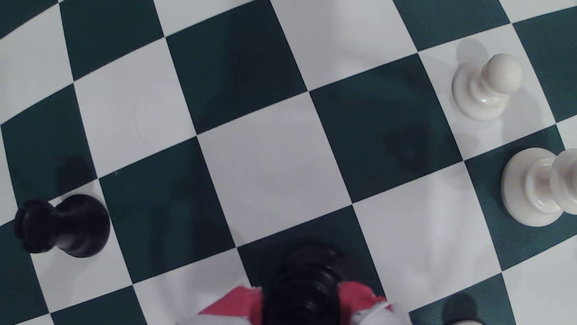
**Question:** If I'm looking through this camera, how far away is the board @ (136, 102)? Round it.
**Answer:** About 16 centimetres.

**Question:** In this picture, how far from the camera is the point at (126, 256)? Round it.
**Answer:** About 16 centimetres.

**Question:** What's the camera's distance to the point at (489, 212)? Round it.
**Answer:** About 15 centimetres.

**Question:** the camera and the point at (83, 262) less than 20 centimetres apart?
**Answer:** Yes.

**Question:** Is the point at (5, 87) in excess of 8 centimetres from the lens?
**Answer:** Yes.

